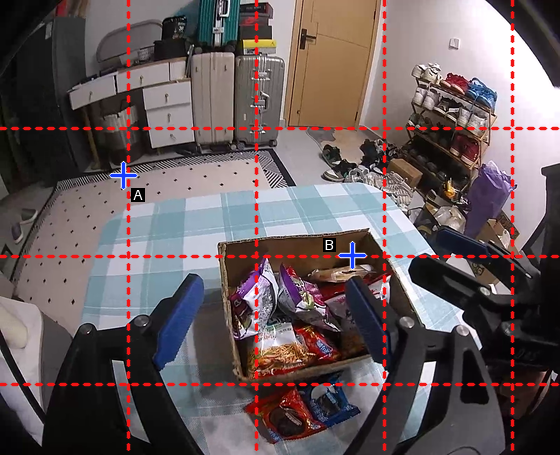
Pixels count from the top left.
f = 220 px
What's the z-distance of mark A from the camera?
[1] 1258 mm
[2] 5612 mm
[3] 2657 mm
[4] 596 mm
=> 1
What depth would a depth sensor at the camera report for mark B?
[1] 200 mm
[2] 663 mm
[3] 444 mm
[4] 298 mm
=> 4
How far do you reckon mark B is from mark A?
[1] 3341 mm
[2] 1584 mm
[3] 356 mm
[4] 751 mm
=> 2
